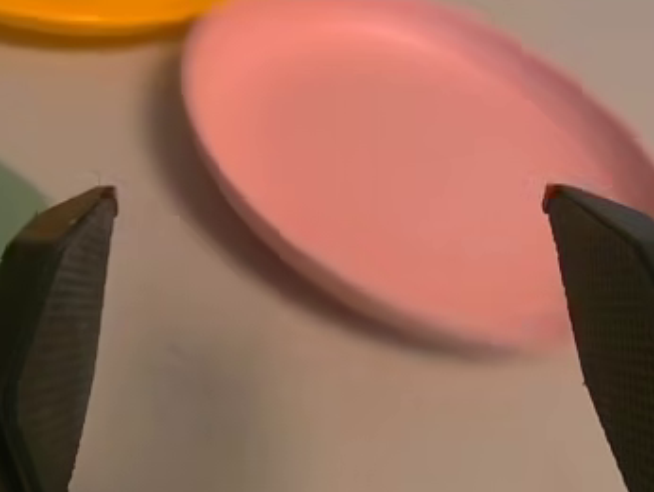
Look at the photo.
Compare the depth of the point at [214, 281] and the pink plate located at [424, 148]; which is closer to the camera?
Going with the point at [214, 281].
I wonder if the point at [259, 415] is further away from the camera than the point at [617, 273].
yes
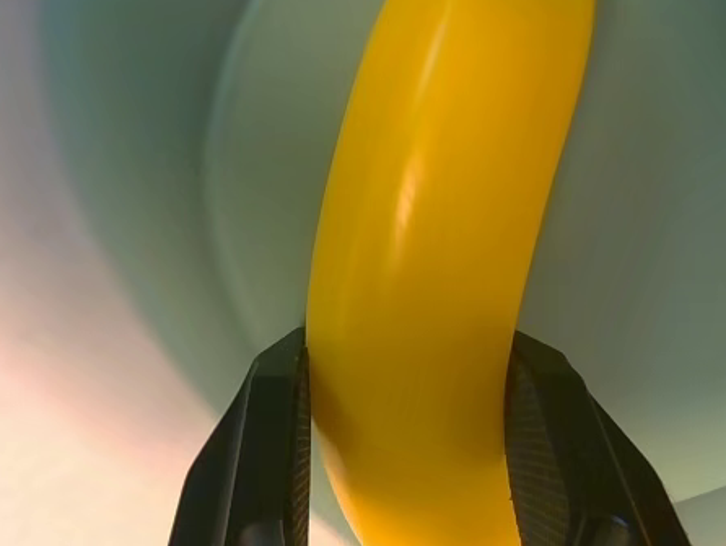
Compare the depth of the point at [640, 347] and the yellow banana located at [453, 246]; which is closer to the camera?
Going with the yellow banana located at [453, 246].
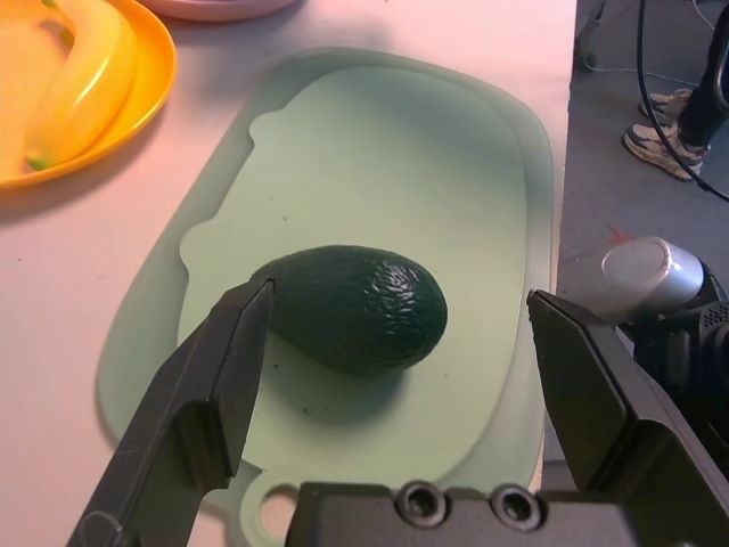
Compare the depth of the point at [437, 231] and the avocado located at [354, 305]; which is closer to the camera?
Going with the avocado located at [354, 305].
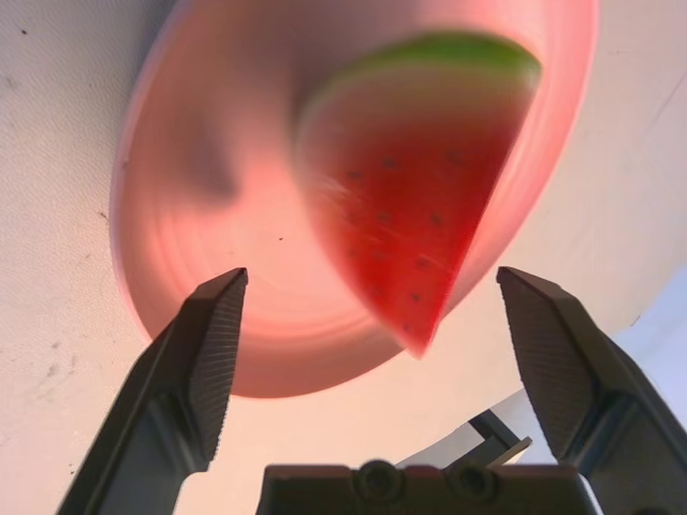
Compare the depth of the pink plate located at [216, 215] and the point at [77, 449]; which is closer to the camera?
Going with the pink plate located at [216, 215].
